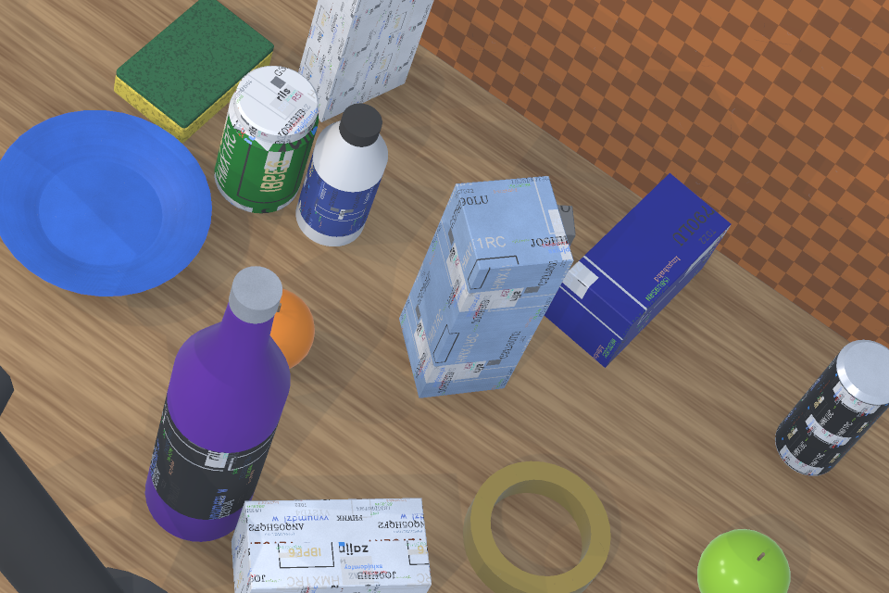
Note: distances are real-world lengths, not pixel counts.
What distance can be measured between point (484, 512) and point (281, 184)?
11.67 inches

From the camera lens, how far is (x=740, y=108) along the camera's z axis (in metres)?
2.03

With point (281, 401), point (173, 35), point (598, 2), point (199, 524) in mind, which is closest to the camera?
point (281, 401)

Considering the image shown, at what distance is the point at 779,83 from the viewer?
1977mm

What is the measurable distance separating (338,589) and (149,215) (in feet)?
1.16

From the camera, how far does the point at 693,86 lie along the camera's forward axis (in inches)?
80.68

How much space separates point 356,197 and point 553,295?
0.19 m

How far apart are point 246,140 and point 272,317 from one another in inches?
12.31

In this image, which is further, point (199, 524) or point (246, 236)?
point (246, 236)

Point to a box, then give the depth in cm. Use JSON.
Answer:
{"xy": [331, 547], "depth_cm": 139.2}

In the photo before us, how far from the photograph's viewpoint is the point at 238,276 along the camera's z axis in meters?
1.22

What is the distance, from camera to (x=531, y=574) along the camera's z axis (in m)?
1.47

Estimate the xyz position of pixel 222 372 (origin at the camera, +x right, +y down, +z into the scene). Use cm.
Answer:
(-13.8, 4.7, 126.7)

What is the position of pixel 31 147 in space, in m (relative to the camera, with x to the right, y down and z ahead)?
(-0.315, -0.114, 1.560)

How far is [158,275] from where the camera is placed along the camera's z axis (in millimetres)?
1528

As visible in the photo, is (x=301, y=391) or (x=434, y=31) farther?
(x=434, y=31)

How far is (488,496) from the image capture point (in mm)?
1492

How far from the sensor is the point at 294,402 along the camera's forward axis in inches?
59.90
